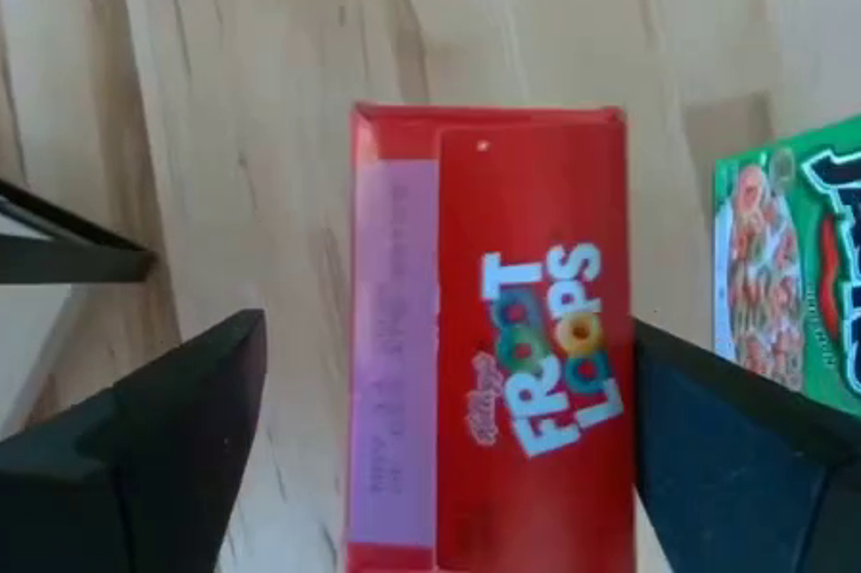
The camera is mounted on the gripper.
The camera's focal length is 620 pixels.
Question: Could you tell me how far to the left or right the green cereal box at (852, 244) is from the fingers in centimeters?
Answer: 10.1 centimetres to the right, more or less.

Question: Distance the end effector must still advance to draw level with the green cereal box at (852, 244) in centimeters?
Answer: 4.1 centimetres forward.

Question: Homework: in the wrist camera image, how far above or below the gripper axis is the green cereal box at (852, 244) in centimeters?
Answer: Approximately 0.3 centimetres up.

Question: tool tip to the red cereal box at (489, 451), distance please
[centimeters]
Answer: 2.7 centimetres from the fingertips.

